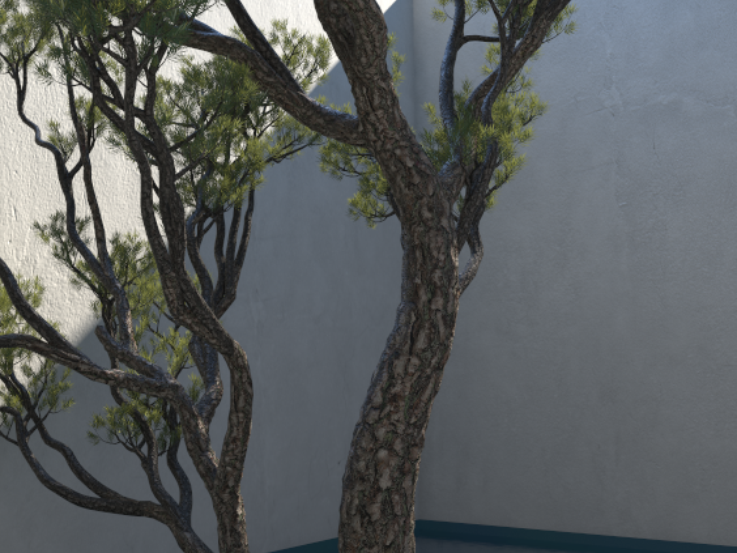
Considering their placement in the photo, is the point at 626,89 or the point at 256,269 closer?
the point at 256,269

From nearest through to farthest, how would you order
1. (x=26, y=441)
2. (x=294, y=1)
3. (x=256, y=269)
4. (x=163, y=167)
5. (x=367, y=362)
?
(x=163, y=167)
(x=26, y=441)
(x=256, y=269)
(x=294, y=1)
(x=367, y=362)

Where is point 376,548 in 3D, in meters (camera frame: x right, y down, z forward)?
(0.02, 0.56, 2.40)

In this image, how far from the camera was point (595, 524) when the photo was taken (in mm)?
5315

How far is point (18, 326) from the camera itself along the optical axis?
11.5 ft

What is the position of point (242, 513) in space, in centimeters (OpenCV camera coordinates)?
(-30, 56, 272)

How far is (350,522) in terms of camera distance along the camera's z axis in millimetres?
2424

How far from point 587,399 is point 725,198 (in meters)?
1.09

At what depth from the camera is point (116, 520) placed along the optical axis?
13.4ft

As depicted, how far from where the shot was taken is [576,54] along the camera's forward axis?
550 cm

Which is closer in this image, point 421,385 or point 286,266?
point 421,385

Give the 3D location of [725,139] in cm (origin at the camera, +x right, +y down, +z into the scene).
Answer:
(155, -59, 509)

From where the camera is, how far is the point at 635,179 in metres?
5.31

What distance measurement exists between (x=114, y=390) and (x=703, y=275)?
115 inches

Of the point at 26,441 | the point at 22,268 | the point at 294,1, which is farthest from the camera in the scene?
the point at 294,1

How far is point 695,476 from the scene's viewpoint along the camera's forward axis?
5.08m

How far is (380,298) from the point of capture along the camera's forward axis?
5.62m

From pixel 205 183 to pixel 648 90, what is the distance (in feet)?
8.95

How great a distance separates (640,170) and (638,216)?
21 cm

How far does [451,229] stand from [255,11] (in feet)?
8.64

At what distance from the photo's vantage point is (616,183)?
5.36m

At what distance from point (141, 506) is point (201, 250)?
1611 mm
